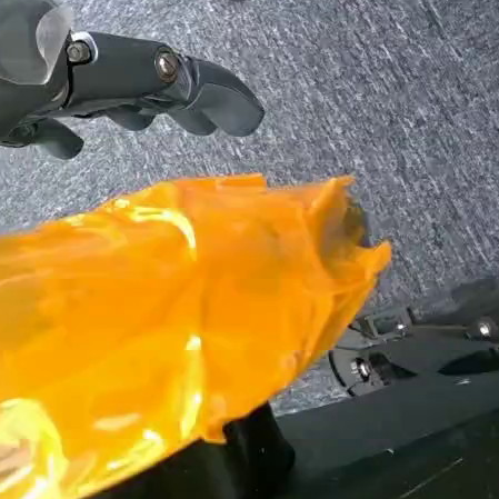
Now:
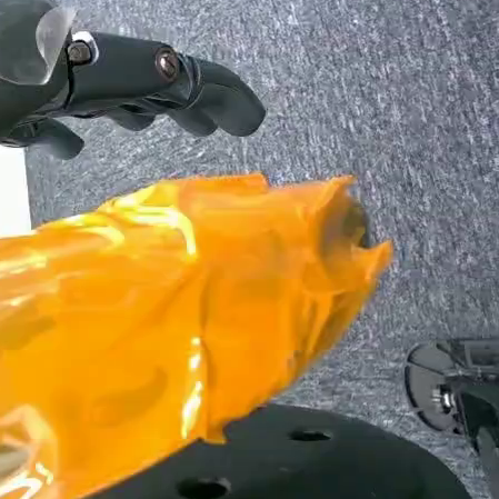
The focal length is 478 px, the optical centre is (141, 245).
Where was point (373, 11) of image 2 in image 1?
[235, 57]
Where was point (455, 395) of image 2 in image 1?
[368, 363]
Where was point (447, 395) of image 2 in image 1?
[362, 365]
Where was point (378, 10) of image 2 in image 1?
[238, 56]
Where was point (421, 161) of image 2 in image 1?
[299, 172]
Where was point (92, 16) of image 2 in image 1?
out of view
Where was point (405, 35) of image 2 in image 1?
[263, 72]
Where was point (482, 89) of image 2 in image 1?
[331, 106]
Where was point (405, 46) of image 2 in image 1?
[265, 81]
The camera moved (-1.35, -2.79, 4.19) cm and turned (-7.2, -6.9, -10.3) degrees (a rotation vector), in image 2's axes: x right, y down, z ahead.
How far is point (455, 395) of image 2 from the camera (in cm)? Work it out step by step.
Match in image 1: (368, 363)
Lens distortion: small
Without the rotation = (368, 363) rotated by (7.2, 6.9, 10.3) degrees = (414, 351)
Shift in y = 351 - 395 = -44 px
Pixels from centre = 351 - 245 = 106 px
Depth = (focal length * move down - pixels from centre * move ahead) / shift = (478 * (-2.79) - 106 * 4.19) / (-44) = (-1333.62 - 444.14) / (-44) = -1777.76 / (-44) = 40.4 cm
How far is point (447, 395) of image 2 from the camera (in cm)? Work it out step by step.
Match in image 1: (362, 365)
Lens distortion: small
Without the rotation = (362, 365) rotated by (7.2, 6.9, 10.3) degrees = (407, 352)
Shift in y = 352 - 395 = -43 px
Pixels from centre = 352 - 245 = 107 px
Depth = (focal length * move down - pixels from centre * move ahead) / shift = (478 * (-2.79) - 107 * 4.19) / (-43) = (-1333.62 - 448.33) / (-43) = -1781.95 / (-43) = 41.4 cm
